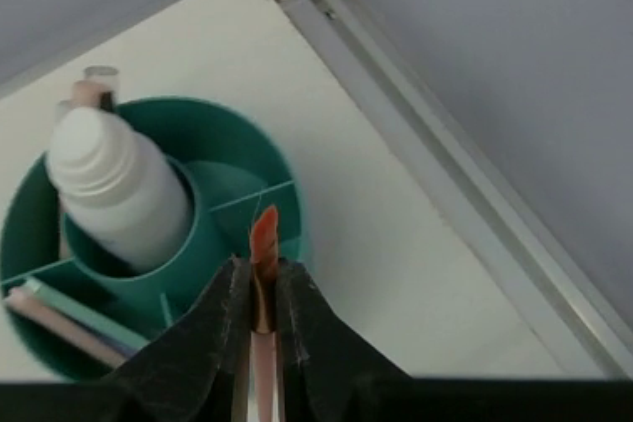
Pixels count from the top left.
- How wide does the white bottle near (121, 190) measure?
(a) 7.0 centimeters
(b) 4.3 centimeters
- (b)
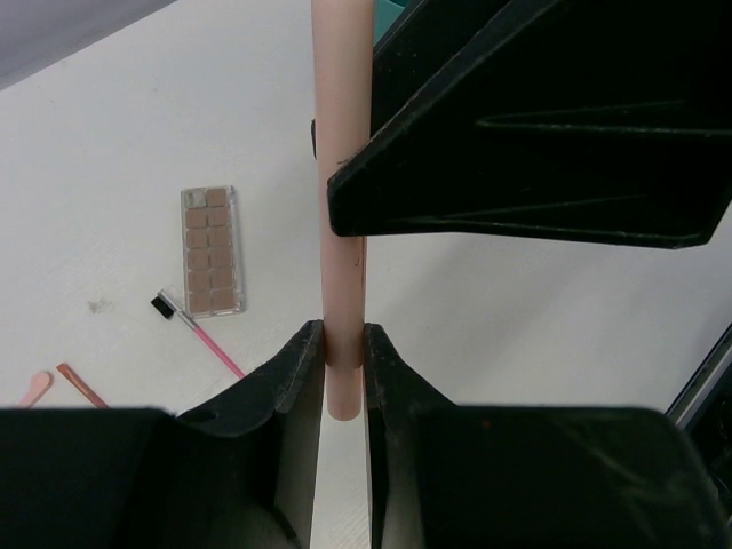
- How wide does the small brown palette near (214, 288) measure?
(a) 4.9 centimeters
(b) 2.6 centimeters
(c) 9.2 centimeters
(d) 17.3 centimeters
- (a)
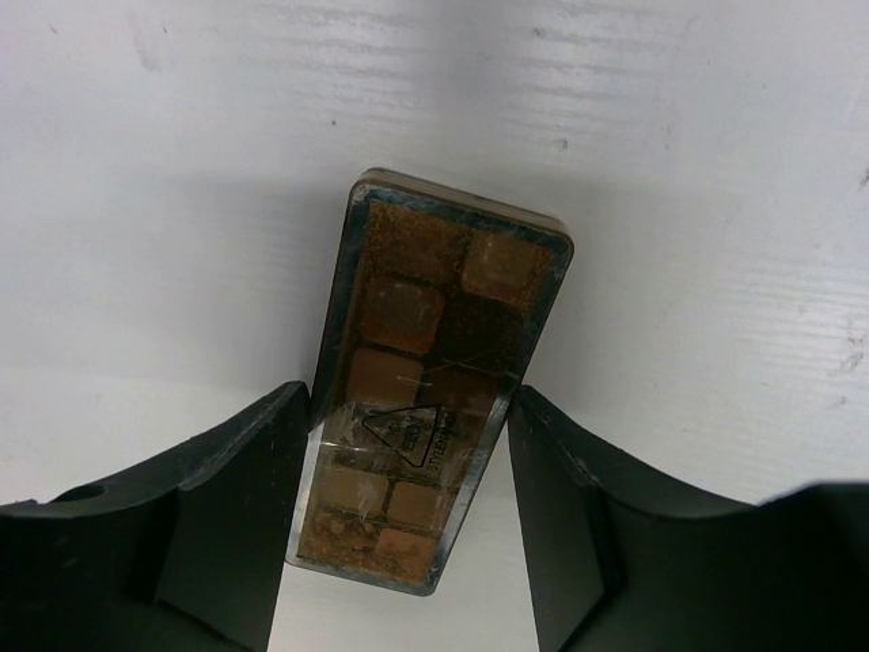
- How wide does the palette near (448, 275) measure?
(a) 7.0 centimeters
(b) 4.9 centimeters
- (b)
